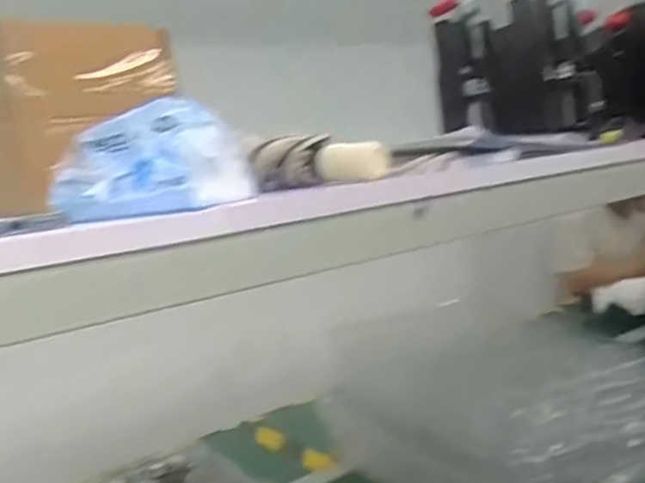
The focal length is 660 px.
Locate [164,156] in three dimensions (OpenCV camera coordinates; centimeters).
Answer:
(-11.3, -6.1, 47.4)

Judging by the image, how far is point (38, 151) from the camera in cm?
63.4

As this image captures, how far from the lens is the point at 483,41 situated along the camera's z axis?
966 mm

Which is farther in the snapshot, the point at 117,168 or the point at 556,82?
the point at 556,82

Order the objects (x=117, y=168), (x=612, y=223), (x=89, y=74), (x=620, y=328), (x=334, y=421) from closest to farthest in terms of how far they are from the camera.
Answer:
(x=117, y=168) → (x=89, y=74) → (x=334, y=421) → (x=620, y=328) → (x=612, y=223)

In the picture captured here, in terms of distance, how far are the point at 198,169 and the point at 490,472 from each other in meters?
0.50

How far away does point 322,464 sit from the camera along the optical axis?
1.11 meters

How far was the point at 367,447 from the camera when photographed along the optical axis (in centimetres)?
95.5

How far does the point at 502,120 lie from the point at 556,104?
0.12 meters

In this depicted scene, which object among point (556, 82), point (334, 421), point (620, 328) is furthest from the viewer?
point (620, 328)

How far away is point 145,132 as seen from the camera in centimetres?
48.7

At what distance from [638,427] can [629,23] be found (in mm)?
664

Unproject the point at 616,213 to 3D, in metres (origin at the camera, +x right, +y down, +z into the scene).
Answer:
(0.949, -0.090, 2.138)

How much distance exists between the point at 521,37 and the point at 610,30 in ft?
1.14

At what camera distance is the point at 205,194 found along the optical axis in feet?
1.58

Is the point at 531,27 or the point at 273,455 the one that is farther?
the point at 273,455

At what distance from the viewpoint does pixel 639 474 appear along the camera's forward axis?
0.79 metres

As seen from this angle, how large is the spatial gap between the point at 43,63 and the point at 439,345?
831 millimetres

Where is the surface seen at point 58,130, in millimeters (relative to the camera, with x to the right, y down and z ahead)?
(-245, -103, 614)

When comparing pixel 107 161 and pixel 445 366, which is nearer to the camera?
pixel 107 161

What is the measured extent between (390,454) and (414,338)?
1.224ft

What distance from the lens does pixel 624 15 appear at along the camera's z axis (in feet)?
3.53

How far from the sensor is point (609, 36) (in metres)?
1.15
